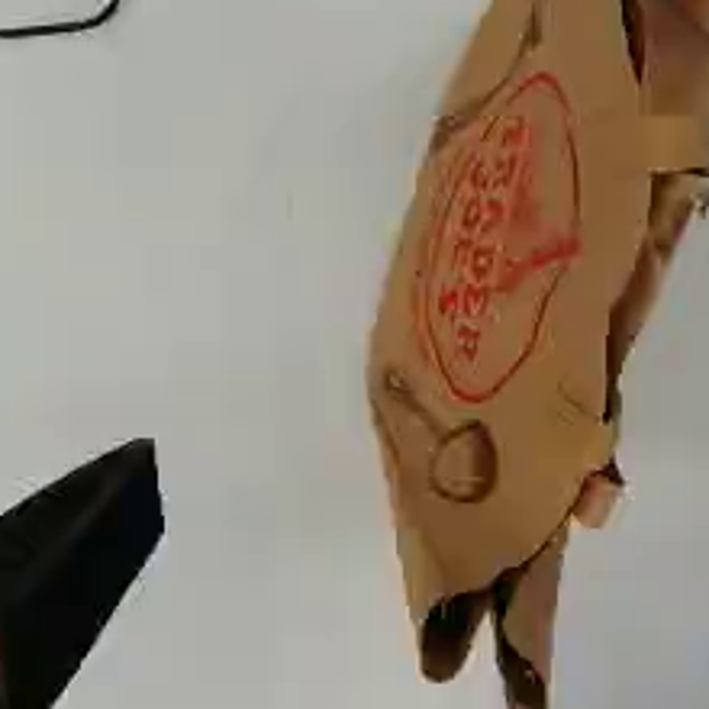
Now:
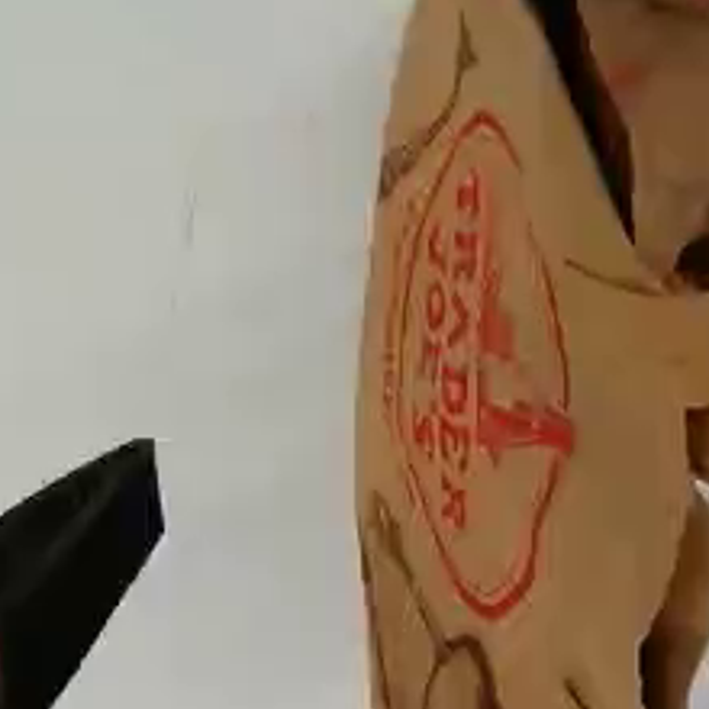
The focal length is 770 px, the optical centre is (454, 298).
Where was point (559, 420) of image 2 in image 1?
[566, 239]
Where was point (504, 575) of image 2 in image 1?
[508, 361]
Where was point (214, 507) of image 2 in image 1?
[238, 392]
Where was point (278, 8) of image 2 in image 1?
[378, 7]
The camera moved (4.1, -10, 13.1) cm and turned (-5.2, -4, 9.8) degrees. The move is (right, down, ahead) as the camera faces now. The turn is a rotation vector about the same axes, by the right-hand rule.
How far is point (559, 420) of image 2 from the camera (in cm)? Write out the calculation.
In image 1: (566, 239)
Lens distortion: small
Without the rotation = (566, 239) rotated by (5.2, 4, -9.8) degrees = (605, 144)
Shift in y = 144 - 420 = -276 px
Pixels from centre = 144 - 298 = -154 px
Depth = (focal length * move down - pixels from centre * move ahead) / shift = (770 * (-10) - (-154) * 13.1) / (-276) = (-7700 - (-2017.4)) / (-276) = -5682.6 / (-276) = 20.6 cm
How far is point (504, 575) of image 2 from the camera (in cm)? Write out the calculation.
In image 1: (508, 361)
Lens distortion: small
Without the rotation = (508, 361) rotated by (5.2, 4, -9.8) degrees = (566, 277)
Shift in y = 277 - 575 = -298 px
Pixels from centre = 277 - 298 = -21 px
Depth = (focal length * move down - pixels from centre * move ahead) / shift = (770 * (-10) - (-21) * 13.1) / (-298) = (-7700 - (-275.1)) / (-298) = -7424.9 / (-298) = 24.9 cm
